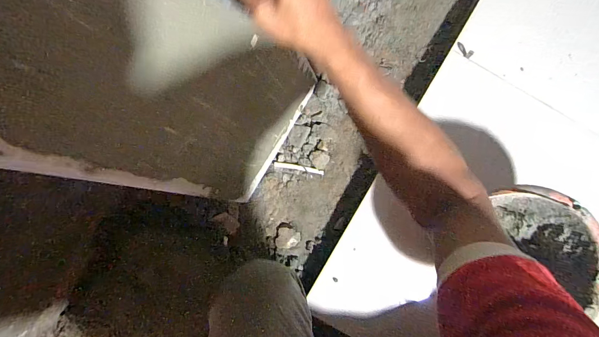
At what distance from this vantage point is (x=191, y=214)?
674 millimetres

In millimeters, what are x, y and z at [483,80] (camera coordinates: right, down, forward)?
(613, -294, 1073)

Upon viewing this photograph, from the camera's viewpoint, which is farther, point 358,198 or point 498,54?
point 498,54

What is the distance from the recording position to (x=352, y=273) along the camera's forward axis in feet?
2.065

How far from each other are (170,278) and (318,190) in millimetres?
355

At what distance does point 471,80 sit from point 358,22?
0.647 m

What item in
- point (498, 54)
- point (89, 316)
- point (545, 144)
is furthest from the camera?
point (498, 54)

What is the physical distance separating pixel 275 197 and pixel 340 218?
14.7 centimetres

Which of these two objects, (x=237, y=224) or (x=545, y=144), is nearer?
(x=237, y=224)

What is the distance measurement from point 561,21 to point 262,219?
38.13 inches

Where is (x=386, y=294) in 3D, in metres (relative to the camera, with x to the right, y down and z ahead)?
(0.161, 0.232, 0.595)

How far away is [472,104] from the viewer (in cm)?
112.4

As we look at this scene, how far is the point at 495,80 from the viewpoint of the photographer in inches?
40.64

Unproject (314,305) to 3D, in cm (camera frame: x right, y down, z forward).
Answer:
(3.0, 27.0, 63.7)

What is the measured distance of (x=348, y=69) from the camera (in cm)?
32.1

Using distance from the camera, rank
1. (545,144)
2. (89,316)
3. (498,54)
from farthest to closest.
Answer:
(498,54) > (545,144) > (89,316)

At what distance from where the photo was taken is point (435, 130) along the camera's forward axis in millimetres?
334

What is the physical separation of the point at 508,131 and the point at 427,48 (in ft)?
1.796

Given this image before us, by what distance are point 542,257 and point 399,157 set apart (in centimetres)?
40.1

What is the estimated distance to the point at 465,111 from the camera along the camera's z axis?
115.9 centimetres

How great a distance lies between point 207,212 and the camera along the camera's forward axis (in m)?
0.681

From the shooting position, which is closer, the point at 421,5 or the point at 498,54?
the point at 421,5

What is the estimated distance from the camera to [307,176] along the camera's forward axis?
0.687 metres
